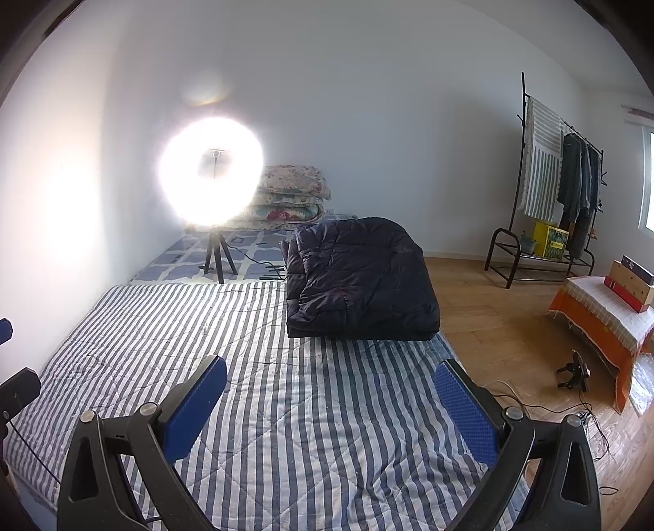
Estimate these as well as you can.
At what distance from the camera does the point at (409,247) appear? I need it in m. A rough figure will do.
0.56 meters
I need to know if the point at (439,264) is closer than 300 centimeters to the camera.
Yep
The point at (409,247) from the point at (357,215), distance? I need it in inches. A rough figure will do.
49 inches
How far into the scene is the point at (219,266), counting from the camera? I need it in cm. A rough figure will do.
71 centimeters
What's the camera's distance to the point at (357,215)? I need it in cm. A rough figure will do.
173 centimeters
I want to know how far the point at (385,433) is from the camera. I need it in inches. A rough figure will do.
12 inches
